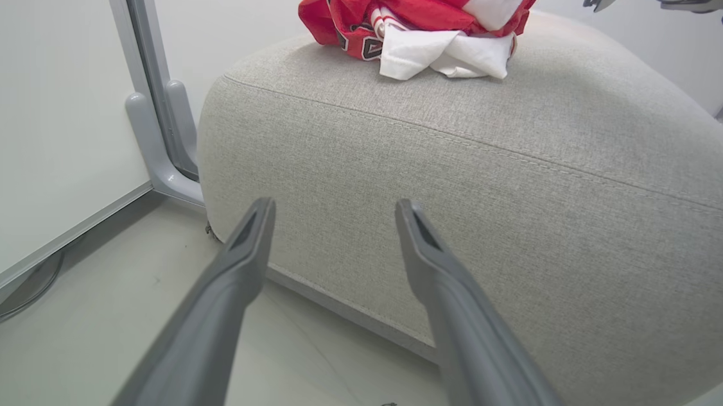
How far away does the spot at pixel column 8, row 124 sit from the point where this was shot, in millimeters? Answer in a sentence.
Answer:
From the viewpoint of this photo, the spot at pixel column 8, row 124 is 340 millimeters away.
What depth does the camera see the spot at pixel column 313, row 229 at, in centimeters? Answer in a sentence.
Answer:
The camera is separated from the spot at pixel column 313, row 229 by 31.9 centimeters.
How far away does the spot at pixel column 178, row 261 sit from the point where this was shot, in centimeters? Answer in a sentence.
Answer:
The spot at pixel column 178, row 261 has a depth from the camera of 52.7 centimeters.
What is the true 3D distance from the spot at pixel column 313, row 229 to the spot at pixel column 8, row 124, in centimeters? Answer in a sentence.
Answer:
In the real scene, the spot at pixel column 313, row 229 and the spot at pixel column 8, row 124 are separated by 40.7 centimeters, point to point.
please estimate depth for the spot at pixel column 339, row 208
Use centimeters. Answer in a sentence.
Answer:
The spot at pixel column 339, row 208 lies at roughly 29.1 centimeters from the camera.
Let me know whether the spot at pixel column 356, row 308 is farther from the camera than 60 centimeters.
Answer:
Nope
